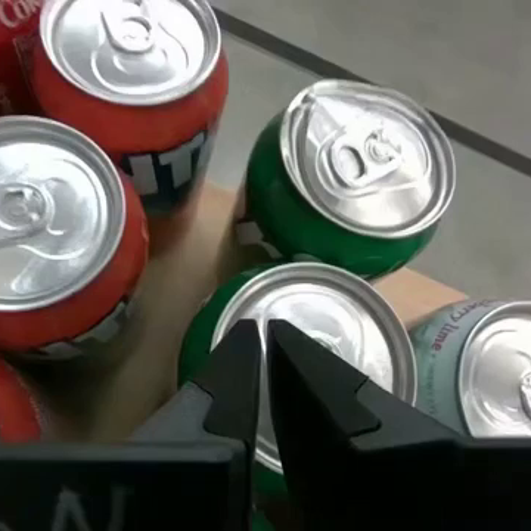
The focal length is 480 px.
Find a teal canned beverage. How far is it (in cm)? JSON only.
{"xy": [521, 369], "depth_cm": 12.9}
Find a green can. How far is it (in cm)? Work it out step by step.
Pixel: (351, 162)
Opposite edges: (249, 158), (450, 196)
Size in pixels = sqrt((450 - 249)**2 + (196 - 158)**2) = 205 px
True size ~ 6.2 cm
Depth = focal length * true size / size in pixels = 480 * 6.2 / 205 = 14.5 cm
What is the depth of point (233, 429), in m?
0.06
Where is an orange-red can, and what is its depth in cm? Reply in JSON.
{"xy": [24, 220], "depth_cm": 11.8}
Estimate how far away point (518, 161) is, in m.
1.60
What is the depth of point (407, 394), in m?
0.12
